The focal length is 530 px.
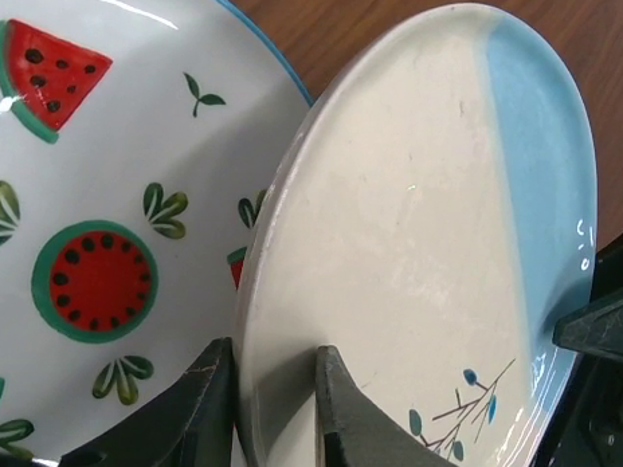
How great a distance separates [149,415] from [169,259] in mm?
115

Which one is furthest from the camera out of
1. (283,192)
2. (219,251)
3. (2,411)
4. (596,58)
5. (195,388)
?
(596,58)

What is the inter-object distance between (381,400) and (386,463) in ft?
0.375

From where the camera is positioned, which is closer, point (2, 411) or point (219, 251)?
point (2, 411)

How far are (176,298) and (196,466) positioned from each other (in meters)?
0.130

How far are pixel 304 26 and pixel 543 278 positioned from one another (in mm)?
160

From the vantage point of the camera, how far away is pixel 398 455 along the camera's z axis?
7.3 centimetres

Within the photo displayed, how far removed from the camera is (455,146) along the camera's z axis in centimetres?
18.8

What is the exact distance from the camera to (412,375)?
0.190m

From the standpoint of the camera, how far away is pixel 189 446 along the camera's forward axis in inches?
3.00

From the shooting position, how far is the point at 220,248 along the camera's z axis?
8.38 inches

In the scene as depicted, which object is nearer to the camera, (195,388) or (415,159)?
(195,388)

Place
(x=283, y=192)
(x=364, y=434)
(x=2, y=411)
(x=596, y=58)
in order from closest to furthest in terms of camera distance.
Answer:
1. (x=364, y=434)
2. (x=283, y=192)
3. (x=2, y=411)
4. (x=596, y=58)

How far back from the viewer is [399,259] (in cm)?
17.5

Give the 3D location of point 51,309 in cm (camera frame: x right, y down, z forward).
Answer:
(-8.6, 2.5, 17.1)

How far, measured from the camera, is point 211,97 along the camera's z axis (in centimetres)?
21.1

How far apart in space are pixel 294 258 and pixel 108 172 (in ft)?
0.279

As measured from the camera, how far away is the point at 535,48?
0.198 metres

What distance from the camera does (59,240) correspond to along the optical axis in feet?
0.566

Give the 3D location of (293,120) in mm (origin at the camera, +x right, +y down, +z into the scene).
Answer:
(-8, -51, 240)

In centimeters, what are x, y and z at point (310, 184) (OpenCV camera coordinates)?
(0.0, -1.3, 13.9)

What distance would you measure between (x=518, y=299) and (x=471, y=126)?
3.50 inches

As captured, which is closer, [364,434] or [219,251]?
[364,434]
